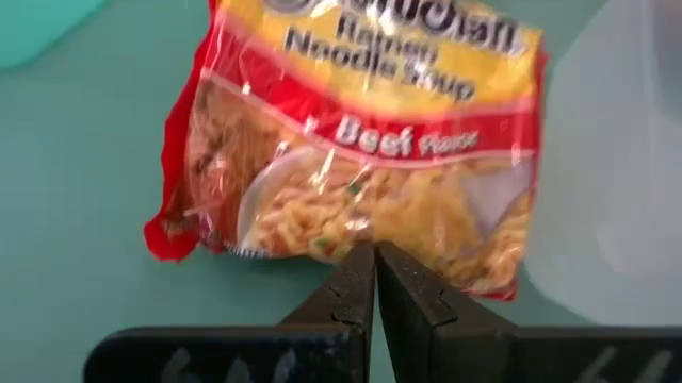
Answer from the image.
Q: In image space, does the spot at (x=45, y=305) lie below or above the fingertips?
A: below
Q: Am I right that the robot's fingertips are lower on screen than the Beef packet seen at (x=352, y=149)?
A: yes
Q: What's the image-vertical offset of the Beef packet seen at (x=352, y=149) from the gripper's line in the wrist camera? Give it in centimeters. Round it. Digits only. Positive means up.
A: 3
